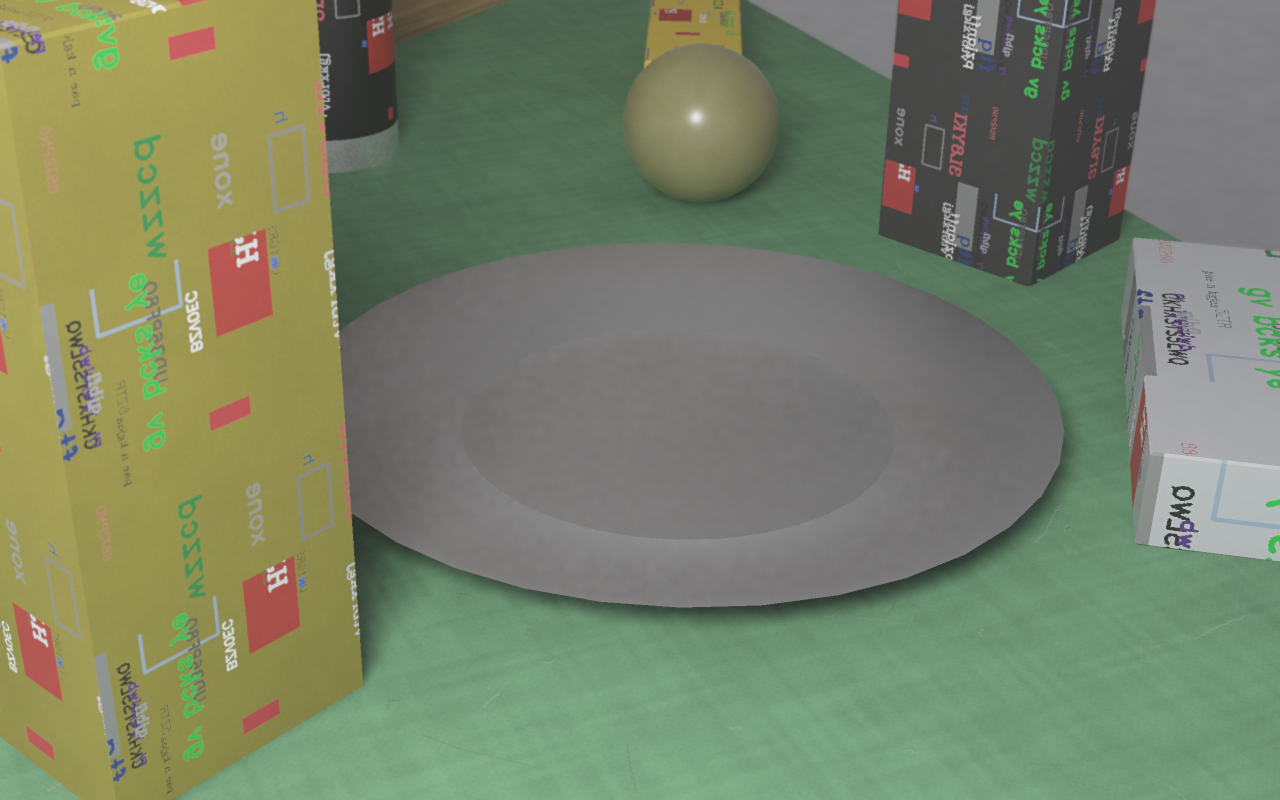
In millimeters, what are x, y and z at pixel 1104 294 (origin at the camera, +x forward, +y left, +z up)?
(692, -180, 41)

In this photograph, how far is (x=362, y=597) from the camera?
19.75 inches

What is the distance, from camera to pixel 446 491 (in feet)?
1.751

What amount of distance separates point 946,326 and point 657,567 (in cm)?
18.5

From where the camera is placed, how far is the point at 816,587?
0.482 m

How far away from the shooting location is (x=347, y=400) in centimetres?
57.6

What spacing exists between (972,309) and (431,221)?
0.228 metres

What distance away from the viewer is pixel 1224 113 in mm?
3069

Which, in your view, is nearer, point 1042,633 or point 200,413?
point 200,413

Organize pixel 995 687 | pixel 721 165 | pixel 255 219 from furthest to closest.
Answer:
1. pixel 721 165
2. pixel 995 687
3. pixel 255 219

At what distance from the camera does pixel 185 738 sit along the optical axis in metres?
0.421

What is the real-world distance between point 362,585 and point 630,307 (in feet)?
0.617

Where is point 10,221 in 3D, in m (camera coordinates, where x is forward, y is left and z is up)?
(0.347, 0.122, 0.035)

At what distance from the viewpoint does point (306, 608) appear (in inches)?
17.26

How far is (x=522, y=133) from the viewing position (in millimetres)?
844

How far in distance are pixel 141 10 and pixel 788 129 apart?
1.761 ft

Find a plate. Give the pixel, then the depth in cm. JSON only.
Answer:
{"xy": [689, 425], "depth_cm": 58.5}

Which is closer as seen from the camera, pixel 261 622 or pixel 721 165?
pixel 261 622
